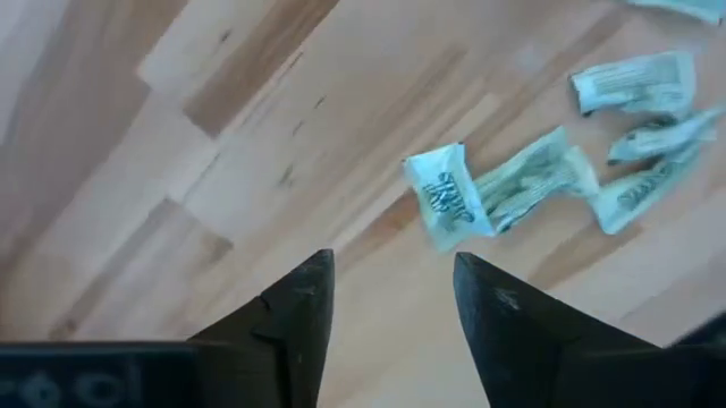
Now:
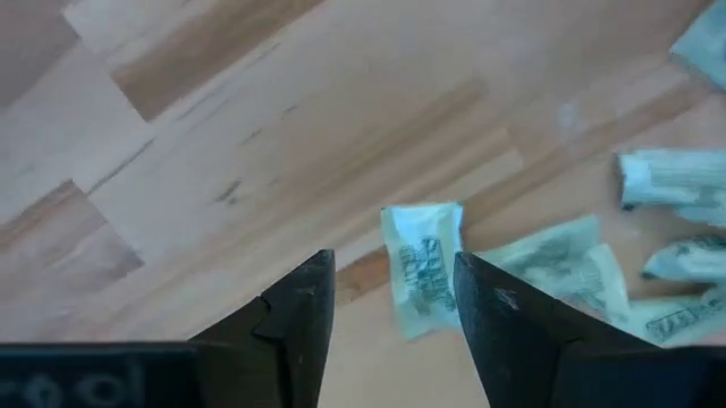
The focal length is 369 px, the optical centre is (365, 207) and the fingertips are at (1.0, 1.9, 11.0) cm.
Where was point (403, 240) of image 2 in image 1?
[424, 180]
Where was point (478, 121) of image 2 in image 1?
[461, 78]
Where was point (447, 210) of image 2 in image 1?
[452, 149]
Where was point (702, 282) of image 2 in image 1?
[652, 157]
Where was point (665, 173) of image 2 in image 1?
[607, 83]
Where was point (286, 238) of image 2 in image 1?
[336, 200]
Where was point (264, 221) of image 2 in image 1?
[317, 191]
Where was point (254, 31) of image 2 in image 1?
[282, 49]
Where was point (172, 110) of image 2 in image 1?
[231, 126]
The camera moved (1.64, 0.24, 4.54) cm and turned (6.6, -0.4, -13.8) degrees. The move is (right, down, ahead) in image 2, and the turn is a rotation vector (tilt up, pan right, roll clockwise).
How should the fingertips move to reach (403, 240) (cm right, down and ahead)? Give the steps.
Match in image 1: (424, 180)
Lens distortion: small
With the camera's turn undone = (424, 180) rotated by (-6.6, 0.4, 13.8) degrees = (426, 237)
Shift in x = 426 - 403 = 23 px
Pixels from centre = 426 - 365 = 61 px
Depth = (focal length · move right - pixels from centre · move ahead) / shift = (369 · 1.64 - 61 · 4.54) / 23 = (605.16 - 276.94) / 23 = 328.22 / 23 = 14.3 cm
Right of the camera = (x - centre x) · depth / focal length = (403 - 365) · 14.3 / 369 = 1.5 cm
Down from the camera = (y - centre y) · depth / focal length = (240 - 207) · 14.3 / 369 = 1.3 cm
Offset = (right, down, depth) - fingertips = (1.5, 1.3, 14.3) - (1.0, 1.9, 11.0) = (0.5, -0.6, 3.3) cm
Between the fingers? no
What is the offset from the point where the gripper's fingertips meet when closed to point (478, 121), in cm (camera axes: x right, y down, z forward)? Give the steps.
Match in image 1: (461, 78)
Lens distortion: small
With the camera's turn undone = (461, 78) rotated by (-6.6, 0.4, 13.8) degrees = (483, 149)
Shift in y = 149 - 121 = 28 px
Pixels from centre = 149 - 207 = -58 px
Depth = (focal length · move down - pixels from centre · move ahead) / shift = (369 · 0.24 - (-58) · 4.54) / 28 = (88.56 - (-263.32)) / 28 = 351.88 / 28 = 12.6 cm
Right of the camera = (x - centre x) · depth / focal length = (478 - 365) · 12.6 / 369 = 3.9 cm
Down from the camera = (y - centre y) · depth / focal length = (121 - 207) · 12.6 / 369 = -2.9 cm
Offset = (right, down, depth) - fingertips = (3.9, -2.9, 12.6) - (1.0, 1.9, 11.0) = (2.9, -4.8, 1.6) cm
Between the fingers? no
